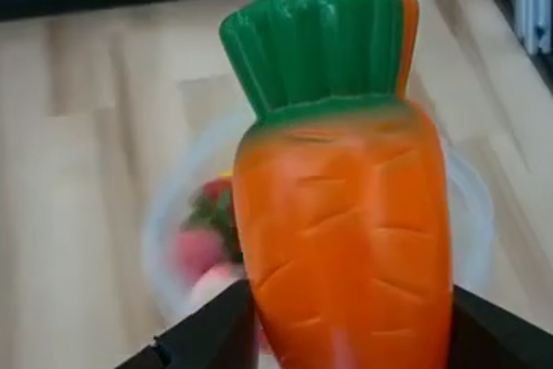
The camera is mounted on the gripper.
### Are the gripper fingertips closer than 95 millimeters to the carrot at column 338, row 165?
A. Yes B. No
A

